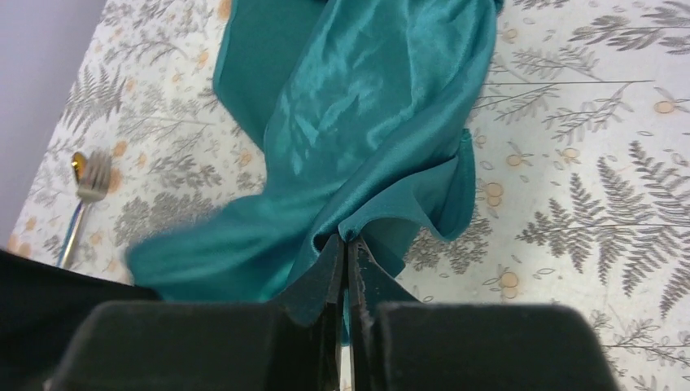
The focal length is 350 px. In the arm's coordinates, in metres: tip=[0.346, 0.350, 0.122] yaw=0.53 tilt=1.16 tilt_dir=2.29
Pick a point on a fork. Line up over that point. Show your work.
Fork: pixel (94, 181)
Spot straight below the gripper: (412, 260)
Gap right in the image ~ -0.355 m
Gap up in the image ~ 0.100 m
Image right, in the arm's axes = (cos(yaw), sin(yaw)) = (cos(0.53), sin(0.53)) = (0.863, 0.506)
Image up, in the arm's axes = (-sin(yaw), cos(yaw)) = (-0.506, 0.863)
Move = gap right * image right + gap up * image up = -0.355 * (0.863, 0.506) + 0.100 * (-0.506, 0.863) = (-0.357, -0.093) m
New position = tip + move = (0.346, 0.350) + (-0.357, -0.093) = (-0.011, 0.257) m
Length of the move = sqrt((-0.357)**2 + (-0.093)**2) = 0.369 m
Already lined up (within 0.02 m)? 0.369 >= 0.02, so no
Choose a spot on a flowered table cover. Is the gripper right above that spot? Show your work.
Flowered table cover: pixel (576, 239)
Spot straight below the gripper: (412, 260)
Gap right in the image ~ 0.102 m
Gap up in the image ~ 0.008 m
Image right, in the arm's axes = (cos(yaw), sin(yaw)) = (cos(0.53), sin(0.53)) = (0.863, 0.506)
Image up, in the arm's axes = (-sin(yaw), cos(yaw)) = (-0.506, 0.863)
Move = gap right * image right + gap up * image up = 0.102 * (0.863, 0.506) + 0.008 * (-0.506, 0.863) = (0.084, 0.059) m
New position = tip + move = (0.346, 0.350) + (0.084, 0.059) = (0.430, 0.409) m
Length of the move = sqrt(0.084**2 + 0.059**2) = 0.103 m
Lined up (within 0.02 m)? 0.103 >= 0.02, so no
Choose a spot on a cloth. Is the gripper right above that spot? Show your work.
Cloth: pixel (367, 142)
Spot straight below the gripper: (412, 260)
Gap right in the image ~ -0.029 m
Gap up in the image ~ 0.092 m
Image right, in the arm's axes = (cos(yaw), sin(yaw)) = (cos(0.53), sin(0.53)) = (0.863, 0.506)
Image up, in the arm's axes = (-sin(yaw), cos(yaw)) = (-0.506, 0.863)
Move = gap right * image right + gap up * image up = -0.029 * (0.863, 0.506) + 0.092 * (-0.506, 0.863) = (-0.072, 0.065) m
New position = tip + move = (0.346, 0.350) + (-0.072, 0.065) = (0.274, 0.415) m
Length of the move = sqrt((-0.072)**2 + 0.065**2) = 0.097 m
Lined up (within 0.02 m)? 0.097 >= 0.02, so no
